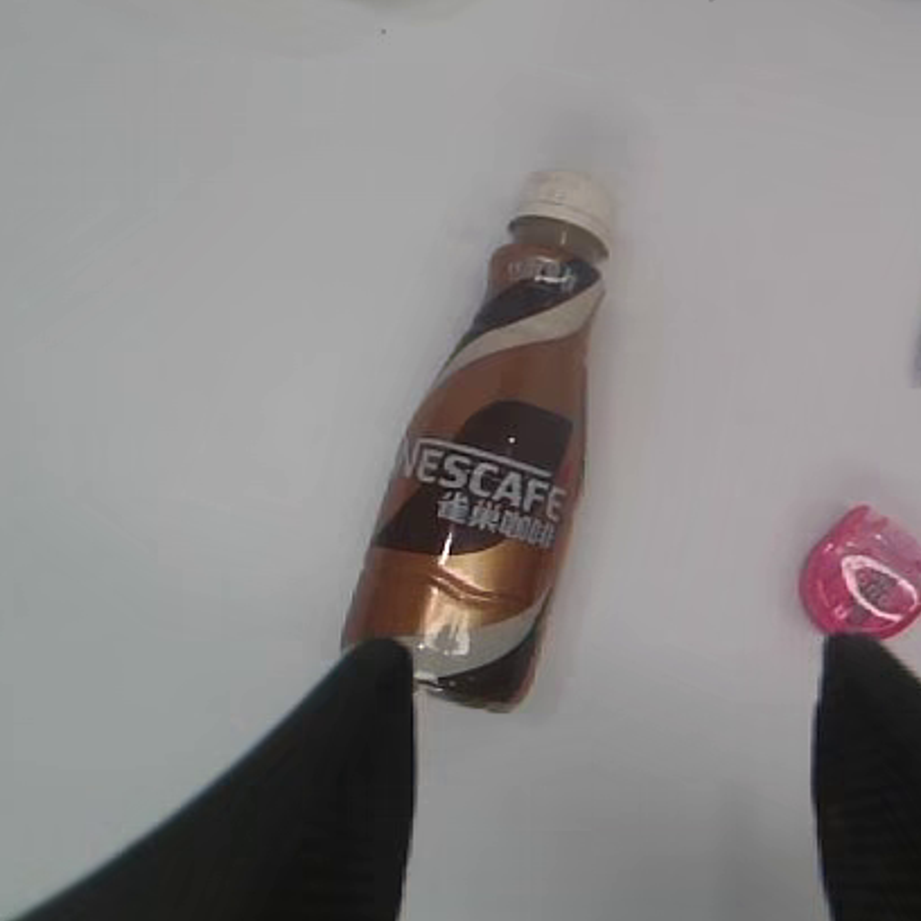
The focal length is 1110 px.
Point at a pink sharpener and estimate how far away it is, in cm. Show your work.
Position in the image: (870, 579)
Opposite edges: (824, 628), (909, 535)
Apparent size = √((909 - 824)² + (628 - 535)²) = 126 px
True size ≈ 4.0 cm
Distance from the camera = focal length × true size / apparent size = 1110 × 4.0 / 126 = 35.2 cm
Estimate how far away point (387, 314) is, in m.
0.377
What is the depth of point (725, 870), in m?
0.344
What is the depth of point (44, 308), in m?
0.376
